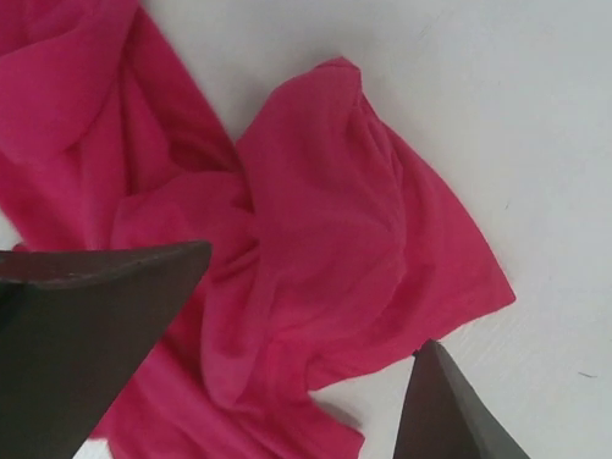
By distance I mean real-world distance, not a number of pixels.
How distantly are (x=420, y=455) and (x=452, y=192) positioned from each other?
0.230 m

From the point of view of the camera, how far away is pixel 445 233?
0.306 metres

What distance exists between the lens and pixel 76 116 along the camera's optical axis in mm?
254

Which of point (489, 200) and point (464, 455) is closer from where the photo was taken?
point (464, 455)

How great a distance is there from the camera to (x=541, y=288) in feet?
1.090

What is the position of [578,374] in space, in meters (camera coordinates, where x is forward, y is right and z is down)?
(0.351, 0.217, 0.115)

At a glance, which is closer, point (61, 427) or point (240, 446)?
point (61, 427)

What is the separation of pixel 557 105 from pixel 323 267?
20.0 cm

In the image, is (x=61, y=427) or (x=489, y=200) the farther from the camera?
(x=489, y=200)

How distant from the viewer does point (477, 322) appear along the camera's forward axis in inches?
12.91

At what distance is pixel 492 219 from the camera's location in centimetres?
31.6

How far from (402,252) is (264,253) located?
0.084 m

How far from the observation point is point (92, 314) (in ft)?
0.305

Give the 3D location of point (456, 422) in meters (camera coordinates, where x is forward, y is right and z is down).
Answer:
(0.091, 0.031, 0.039)

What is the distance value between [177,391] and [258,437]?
62 mm

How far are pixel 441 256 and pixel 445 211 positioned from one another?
0.030 meters

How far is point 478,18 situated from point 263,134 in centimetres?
15.8

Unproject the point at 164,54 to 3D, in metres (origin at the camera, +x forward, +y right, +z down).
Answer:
(0.266, -0.079, -0.099)

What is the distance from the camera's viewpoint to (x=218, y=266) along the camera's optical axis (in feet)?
0.915

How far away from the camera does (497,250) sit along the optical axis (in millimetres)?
320

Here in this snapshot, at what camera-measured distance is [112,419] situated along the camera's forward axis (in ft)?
0.948
